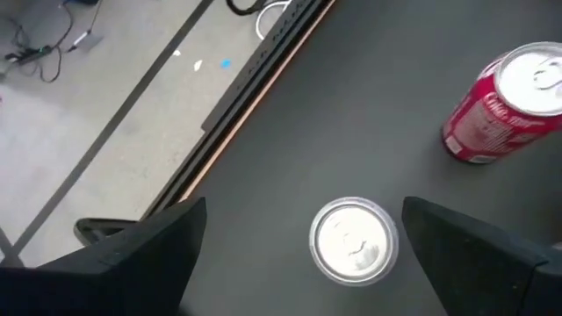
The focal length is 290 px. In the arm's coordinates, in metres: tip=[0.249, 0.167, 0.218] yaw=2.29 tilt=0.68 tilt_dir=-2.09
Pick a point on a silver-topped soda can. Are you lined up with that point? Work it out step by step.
Silver-topped soda can: at (353, 239)
Where the gripper would land, going straight down: (334, 225)
Offset right in the image ≈ 0.013 m
Offset up in the image ≈ -0.009 m
Image right, in the arm's axes = (cos(yaw), sin(yaw)) = (cos(2.29), sin(2.29)) = (-0.659, 0.752)
Image up, in the arm's axes = (-sin(yaw), cos(yaw)) = (-0.752, -0.659)
Move = offset right × image right + offset up × image up = 0.013 × (-0.659, 0.752) + (-0.009) × (-0.752, -0.659) = (-0.002, 0.016) m
Goal = tip + move = (0.249, 0.167) + (-0.002, 0.016) = (0.247, 0.183) m
Length of the move = √((-0.002)² + 0.016²) = 0.016 m
Lined up (within 0.02 m)? 0.016 < 0.02, so yes
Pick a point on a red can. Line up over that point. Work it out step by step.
Red can: at (505, 104)
Where the gripper would land, going straight down: (334, 225)
Offset right in the image ≈ 0.123 m
Offset up in the image ≈ 0.080 m
Image right, in the arm's axes = (cos(yaw), sin(yaw)) = (cos(2.29), sin(2.29)) = (-0.659, 0.752)
Image up, in the arm's axes = (-sin(yaw), cos(yaw)) = (-0.752, -0.659)
Move = offset right × image right + offset up × image up = 0.123 × (-0.659, 0.752) + 0.080 × (-0.752, -0.659) = (-0.141, 0.040) m
Goal = tip + move = (0.249, 0.167) + (-0.141, 0.040) = (0.108, 0.207) m
Length of the move = √((-0.141)² + 0.040²) = 0.147 m
Lined up before moving (within 0.02 m)? 0.147 ≥ 0.02, so no
